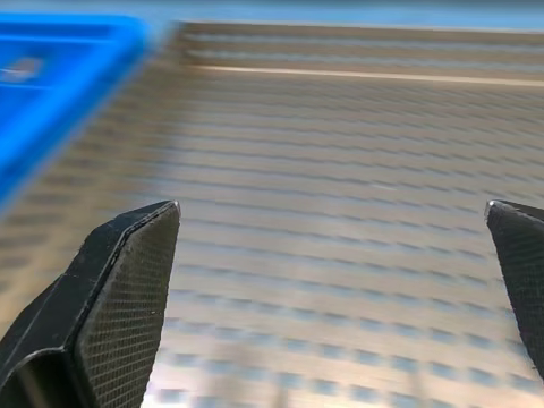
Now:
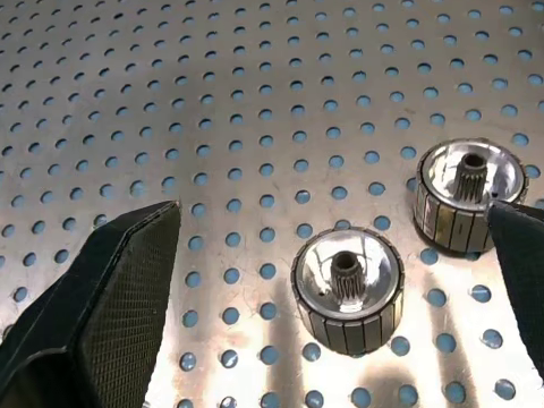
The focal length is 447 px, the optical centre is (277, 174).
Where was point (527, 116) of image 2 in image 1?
out of view
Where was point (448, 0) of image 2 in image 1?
out of view
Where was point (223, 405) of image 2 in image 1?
out of view
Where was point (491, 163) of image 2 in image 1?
out of view
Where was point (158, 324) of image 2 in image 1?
on the gripper
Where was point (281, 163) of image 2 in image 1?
out of view
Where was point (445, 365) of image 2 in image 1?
out of view
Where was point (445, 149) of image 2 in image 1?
out of view
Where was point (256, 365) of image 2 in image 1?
out of view
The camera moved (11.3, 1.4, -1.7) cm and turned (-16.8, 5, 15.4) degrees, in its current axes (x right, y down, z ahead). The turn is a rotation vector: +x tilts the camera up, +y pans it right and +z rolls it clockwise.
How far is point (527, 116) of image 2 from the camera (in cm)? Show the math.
Same point in image 1: out of view, so can't triangulate
Estimated depth ≈ 19.4 cm
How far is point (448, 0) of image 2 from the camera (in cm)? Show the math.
Same point in image 1: out of view, so can't triangulate
Estimated depth ≈ 23.8 cm
